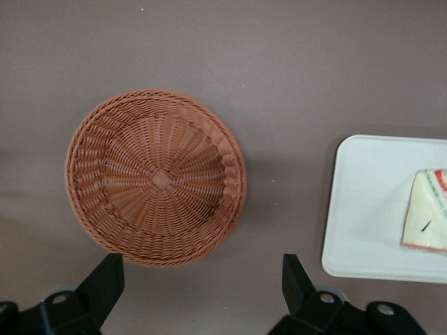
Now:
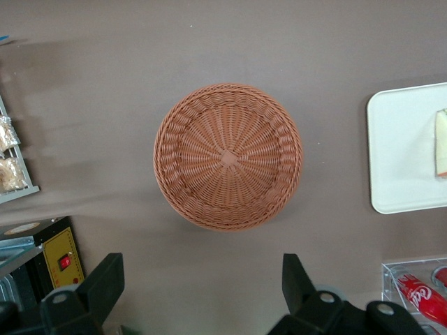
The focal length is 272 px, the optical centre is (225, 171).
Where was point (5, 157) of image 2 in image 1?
out of view
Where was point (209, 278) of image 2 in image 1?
[122, 308]
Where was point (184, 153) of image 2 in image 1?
[110, 163]
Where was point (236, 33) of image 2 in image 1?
[196, 30]
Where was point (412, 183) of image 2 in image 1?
[372, 246]
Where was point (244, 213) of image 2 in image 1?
[169, 246]
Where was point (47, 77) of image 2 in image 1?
out of view
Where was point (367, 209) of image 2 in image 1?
[315, 266]
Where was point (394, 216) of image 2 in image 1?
[344, 280]
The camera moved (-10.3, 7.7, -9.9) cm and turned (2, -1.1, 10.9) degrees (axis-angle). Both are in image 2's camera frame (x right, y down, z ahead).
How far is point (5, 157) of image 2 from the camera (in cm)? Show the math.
Same point in image 1: out of view, so can't triangulate
Estimated depth ≈ 57.7 cm
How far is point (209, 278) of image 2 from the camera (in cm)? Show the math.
Same point in image 1: (122, 308)
Lens distortion: small
Corrected for the turn = (122, 308) rotated by (-2, 1.1, -10.9) degrees = (155, 336)
Shift in y = 336 - 278 = 58 px
Pixels from centre = 336 - 171 = 165 px
Depth = (focal length × move down - pixels from centre × move ahead) / shift = (272 × 7.7 - 165 × (-9.9)) / 58 = (2094.4 - (-1633.5)) / 58 = 3727.9 / 58 = 64.3 cm
